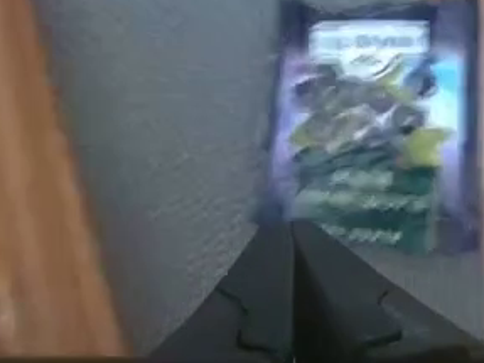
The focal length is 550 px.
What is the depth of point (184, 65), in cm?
19.6
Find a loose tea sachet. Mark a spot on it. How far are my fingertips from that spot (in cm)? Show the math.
Where the fingertips would meet: pixel (288, 243), depth ≈ 10.9 cm
Loose tea sachet: pixel (376, 139), depth ≈ 16.2 cm
Forward = object depth − fingertip depth = 16.2 − 10.9 = 5.3 cm
Right of the fingertips ≈ 3.1 cm
Down from the fingertips ≈ -2.2 cm
Straight-line distance = √(forward² + right² + down²) = √(5.3² + 3.1² + (-2.2)²) = 6.5 cm
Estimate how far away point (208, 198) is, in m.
0.18
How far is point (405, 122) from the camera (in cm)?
16.0
